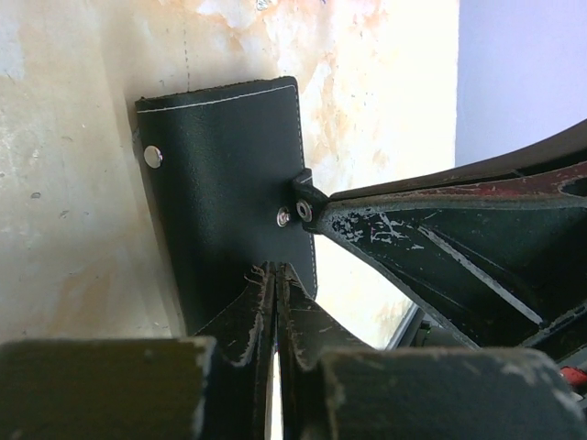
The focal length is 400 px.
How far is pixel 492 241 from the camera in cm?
13.2

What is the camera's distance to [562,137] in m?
0.13

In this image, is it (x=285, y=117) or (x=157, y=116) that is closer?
(x=157, y=116)

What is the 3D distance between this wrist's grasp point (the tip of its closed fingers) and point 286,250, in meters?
0.02

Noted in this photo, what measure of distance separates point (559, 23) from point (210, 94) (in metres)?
0.59

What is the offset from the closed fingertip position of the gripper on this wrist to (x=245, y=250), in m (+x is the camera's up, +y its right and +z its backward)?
(0.008, -0.011, 0.003)

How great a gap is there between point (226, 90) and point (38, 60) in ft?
0.18

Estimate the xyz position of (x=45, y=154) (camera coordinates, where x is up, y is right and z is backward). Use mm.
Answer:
(16, -62, -95)

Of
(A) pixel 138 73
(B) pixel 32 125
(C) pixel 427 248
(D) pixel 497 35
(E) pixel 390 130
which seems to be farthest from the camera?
(D) pixel 497 35

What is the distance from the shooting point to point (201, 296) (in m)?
0.13

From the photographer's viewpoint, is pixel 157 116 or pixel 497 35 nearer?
pixel 157 116

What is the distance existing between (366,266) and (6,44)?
25.5 cm

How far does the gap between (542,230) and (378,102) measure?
189 millimetres

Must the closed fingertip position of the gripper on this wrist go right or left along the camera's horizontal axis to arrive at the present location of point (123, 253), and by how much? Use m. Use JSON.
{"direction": "left", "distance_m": 0.045}

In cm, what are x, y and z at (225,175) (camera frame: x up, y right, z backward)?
(1.5, -2.3, -13.1)

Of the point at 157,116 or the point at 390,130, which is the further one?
the point at 390,130

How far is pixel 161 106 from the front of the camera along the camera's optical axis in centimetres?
11.0

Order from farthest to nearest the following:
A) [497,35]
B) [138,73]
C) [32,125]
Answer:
[497,35], [138,73], [32,125]

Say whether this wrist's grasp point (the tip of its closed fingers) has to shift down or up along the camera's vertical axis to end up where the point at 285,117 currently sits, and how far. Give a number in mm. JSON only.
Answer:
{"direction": "up", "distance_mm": 60}

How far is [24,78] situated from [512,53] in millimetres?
629

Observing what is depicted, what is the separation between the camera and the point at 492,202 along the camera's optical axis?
119 mm

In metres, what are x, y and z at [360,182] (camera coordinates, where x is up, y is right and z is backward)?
(0.025, 0.046, -0.274)

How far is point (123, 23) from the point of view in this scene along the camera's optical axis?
11.1 centimetres

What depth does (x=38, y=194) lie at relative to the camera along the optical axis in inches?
3.73

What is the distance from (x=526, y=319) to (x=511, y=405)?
12.1 centimetres

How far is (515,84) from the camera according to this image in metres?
0.57

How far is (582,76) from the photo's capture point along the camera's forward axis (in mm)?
533
